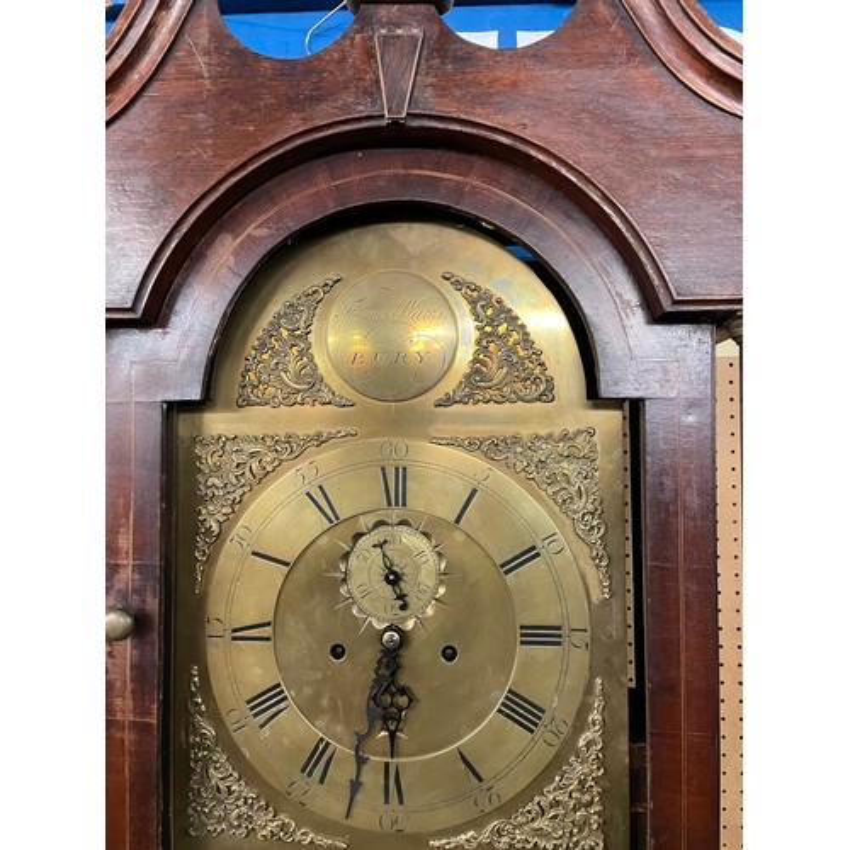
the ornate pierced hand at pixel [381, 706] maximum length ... 12.8 centimeters
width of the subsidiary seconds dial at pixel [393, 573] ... 6.8 centimeters
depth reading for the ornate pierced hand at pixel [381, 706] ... 82.0 centimeters
